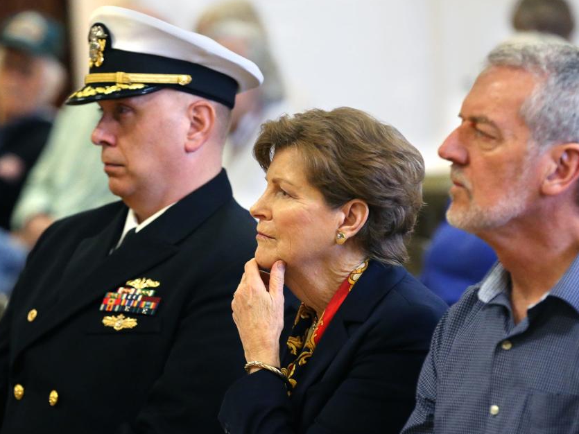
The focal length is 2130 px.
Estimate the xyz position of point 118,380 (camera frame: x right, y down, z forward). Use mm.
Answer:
(-362, 346, 4491)

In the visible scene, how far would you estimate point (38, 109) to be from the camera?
1106cm

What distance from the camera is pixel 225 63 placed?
193 inches

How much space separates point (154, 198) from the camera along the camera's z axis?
4893 millimetres

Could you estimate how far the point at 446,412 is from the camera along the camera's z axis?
11.8 feet

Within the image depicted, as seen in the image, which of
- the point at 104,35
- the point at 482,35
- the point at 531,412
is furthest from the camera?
the point at 482,35

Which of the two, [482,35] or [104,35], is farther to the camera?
[482,35]

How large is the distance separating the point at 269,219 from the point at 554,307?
0.88 metres

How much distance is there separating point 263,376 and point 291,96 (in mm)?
5569

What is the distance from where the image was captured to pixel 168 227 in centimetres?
481

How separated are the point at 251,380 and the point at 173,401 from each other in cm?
42

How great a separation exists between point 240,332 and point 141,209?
92 cm

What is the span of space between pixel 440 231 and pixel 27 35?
476cm

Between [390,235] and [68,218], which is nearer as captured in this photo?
[390,235]

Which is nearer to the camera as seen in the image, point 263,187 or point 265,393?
point 265,393

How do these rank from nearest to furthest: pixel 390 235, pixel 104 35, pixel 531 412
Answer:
pixel 531 412 < pixel 390 235 < pixel 104 35

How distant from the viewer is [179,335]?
4.49m

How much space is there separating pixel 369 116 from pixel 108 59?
0.98 m

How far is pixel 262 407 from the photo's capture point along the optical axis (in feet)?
12.7

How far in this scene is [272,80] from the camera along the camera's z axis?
28.8 ft

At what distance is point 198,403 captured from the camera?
431 cm

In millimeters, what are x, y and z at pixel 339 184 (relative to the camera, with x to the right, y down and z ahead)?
(95, -61, 4050)

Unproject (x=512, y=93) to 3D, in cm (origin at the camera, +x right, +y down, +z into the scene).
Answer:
(37, -20, 351)
